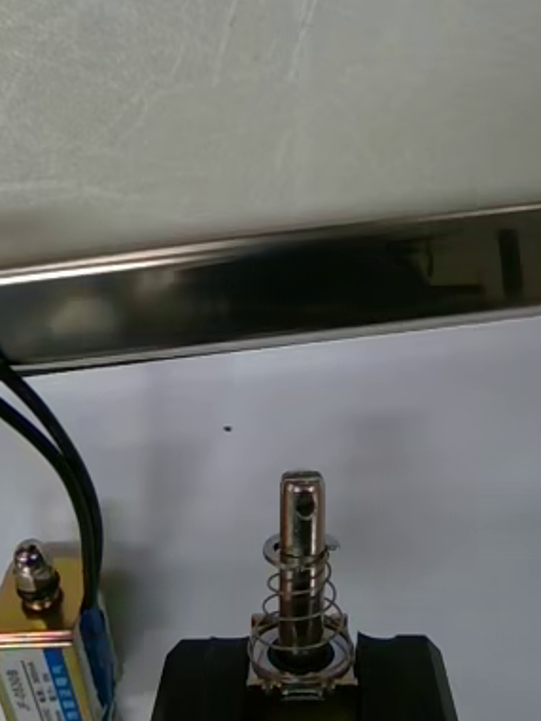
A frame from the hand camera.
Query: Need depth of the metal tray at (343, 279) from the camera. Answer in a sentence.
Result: The distance between the lens and the metal tray at (343, 279) is 112 millimeters.
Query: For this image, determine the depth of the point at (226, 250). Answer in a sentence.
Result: Along the camera's viewing axis, the point at (226, 250) is 110 millimeters out.
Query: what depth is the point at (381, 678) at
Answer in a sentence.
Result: The z-distance from the camera to the point at (381, 678) is 93 millimeters.
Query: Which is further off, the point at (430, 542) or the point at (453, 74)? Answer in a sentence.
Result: Of the point at (430, 542) and the point at (453, 74), the more remote from the camera is the point at (430, 542).
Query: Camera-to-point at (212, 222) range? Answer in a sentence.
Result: Measured from the camera, the point at (212, 222) is 109 millimeters away.
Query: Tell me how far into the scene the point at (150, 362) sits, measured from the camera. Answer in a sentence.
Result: By my estimate, the point at (150, 362) is 116 millimeters from the camera.
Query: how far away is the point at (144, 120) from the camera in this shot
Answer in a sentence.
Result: The image puts the point at (144, 120) at a depth of 104 millimeters.
